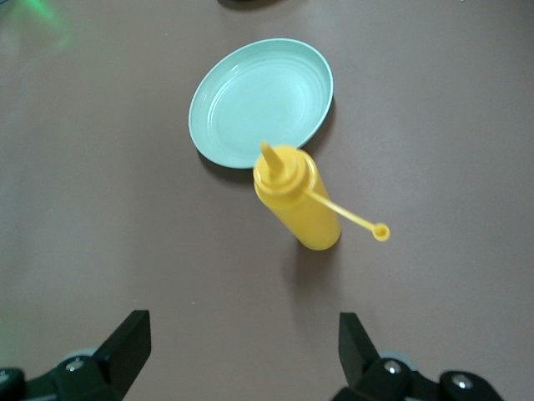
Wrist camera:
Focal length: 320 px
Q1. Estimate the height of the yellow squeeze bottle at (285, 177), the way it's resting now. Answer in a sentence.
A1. Its top is 16.0 cm up.

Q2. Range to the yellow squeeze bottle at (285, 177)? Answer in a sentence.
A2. The camera is 21.3 cm from the yellow squeeze bottle at (285, 177).

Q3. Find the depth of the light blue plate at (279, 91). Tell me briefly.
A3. Roughly 43.5 cm.

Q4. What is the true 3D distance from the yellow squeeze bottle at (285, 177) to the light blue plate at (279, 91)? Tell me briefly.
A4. Somewhere around 25.8 cm.

